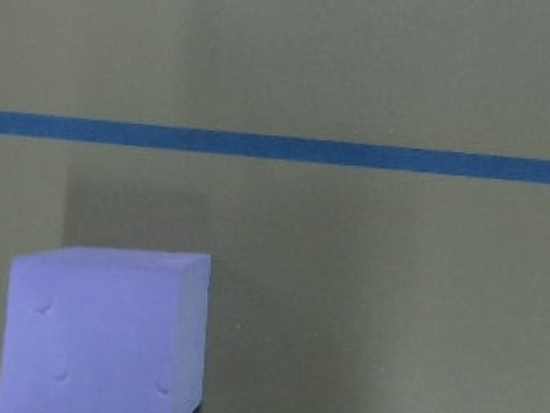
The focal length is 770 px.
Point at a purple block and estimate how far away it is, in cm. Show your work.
Pixel: (102, 363)
Edge pixels: (3, 337), (203, 351)
Apparent size = √((203 − 3)² + (351 − 337)²) = 200 px
Physical size ≈ 7.7 cm
Depth = focal length × physical size / apparent size = 770 × 7.7 / 200 = 29.6 cm
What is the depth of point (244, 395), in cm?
32.7
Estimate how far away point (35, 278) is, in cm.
27.6
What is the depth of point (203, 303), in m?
0.32
